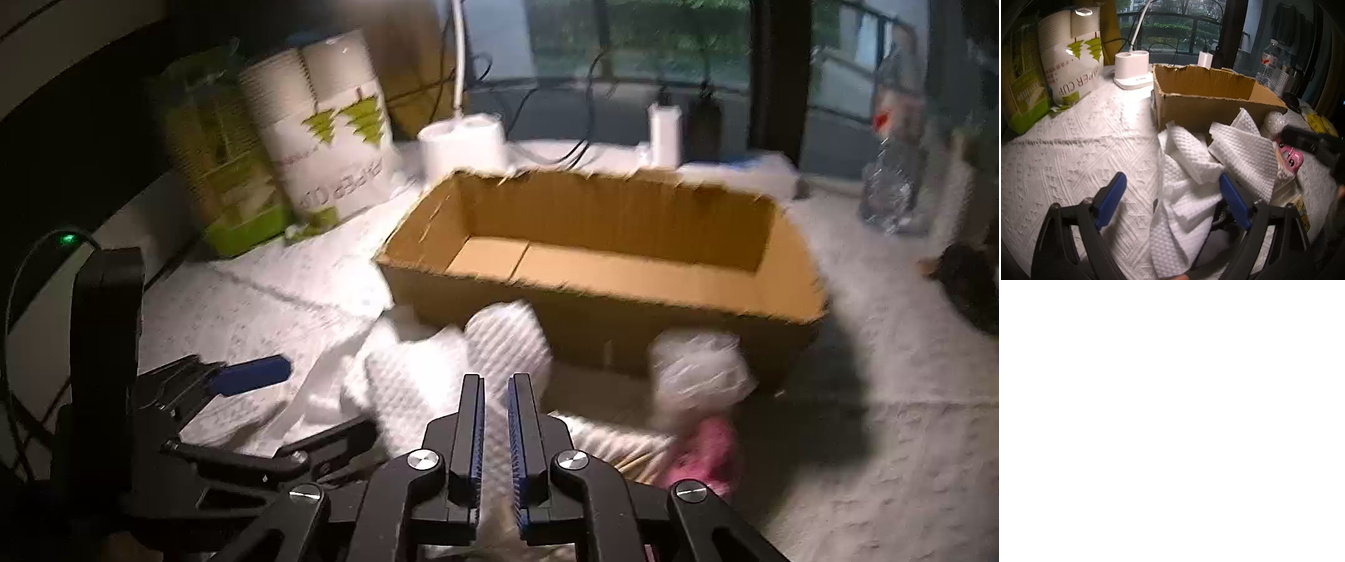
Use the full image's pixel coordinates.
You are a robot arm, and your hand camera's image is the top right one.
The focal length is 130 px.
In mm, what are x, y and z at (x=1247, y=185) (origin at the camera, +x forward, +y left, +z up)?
(101, -68, -42)

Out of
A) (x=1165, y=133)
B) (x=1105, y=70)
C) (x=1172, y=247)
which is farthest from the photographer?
(x=1105, y=70)

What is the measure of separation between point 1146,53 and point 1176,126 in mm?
250

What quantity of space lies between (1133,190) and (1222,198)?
0.09 metres

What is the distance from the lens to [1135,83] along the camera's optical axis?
275mm

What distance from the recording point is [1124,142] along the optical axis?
0.17 metres

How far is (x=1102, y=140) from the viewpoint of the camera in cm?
16.9

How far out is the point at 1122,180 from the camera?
106 mm

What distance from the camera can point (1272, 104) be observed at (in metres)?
0.17

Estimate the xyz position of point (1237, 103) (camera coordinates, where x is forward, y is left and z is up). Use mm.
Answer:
(153, -87, 47)

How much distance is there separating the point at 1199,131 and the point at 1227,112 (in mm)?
50

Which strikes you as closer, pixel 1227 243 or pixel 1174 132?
pixel 1227 243

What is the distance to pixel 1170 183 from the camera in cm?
11.1

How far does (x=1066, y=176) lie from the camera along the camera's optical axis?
0.397 ft

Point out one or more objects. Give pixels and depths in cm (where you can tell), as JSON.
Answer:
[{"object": "white textured cover", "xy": [1076, 151], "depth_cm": 14.9}, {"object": "open cardboard box", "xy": [1207, 90], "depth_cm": 27.0}, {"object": "white crinkled ball", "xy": [1273, 122], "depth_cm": 16.2}, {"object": "water bottle", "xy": [1267, 65]}, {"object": "white waffle cloth", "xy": [1243, 151], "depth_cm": 11.6}, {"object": "green pack", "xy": [1022, 86]}]

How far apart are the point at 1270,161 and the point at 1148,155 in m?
0.14

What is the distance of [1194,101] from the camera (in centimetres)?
14.3

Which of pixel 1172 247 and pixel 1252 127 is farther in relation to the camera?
pixel 1252 127
